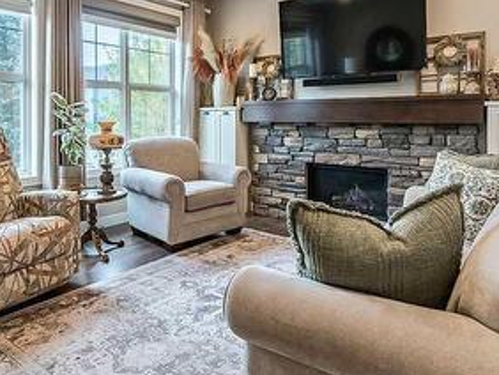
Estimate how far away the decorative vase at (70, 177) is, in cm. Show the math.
Edge pixels: (70, 165), (70, 190)
Actual size ≈ 18.7 cm
Size in pixels = 190 - 165 = 25 px
Focal length ≈ 450 px
Depth = focal length · actual size / size in pixels = 450 · 18.7 / 25 = 336.6 cm
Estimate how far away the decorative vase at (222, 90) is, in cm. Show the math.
Edge pixels: (223, 74), (223, 107)
Actual size ≈ 35.0 cm
Size in pixels = 107 - 74 = 33 px
Depth = focal length · actual size / size in pixels = 450 · 35.0 / 33 = 477.3 cm
